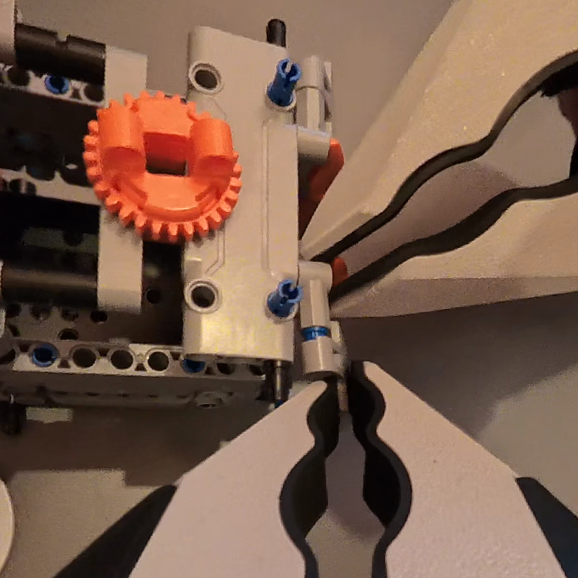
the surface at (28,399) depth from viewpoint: 6.2 inches
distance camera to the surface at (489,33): 4.6 inches
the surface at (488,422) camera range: 9.2 inches
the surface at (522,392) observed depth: 9.6 inches
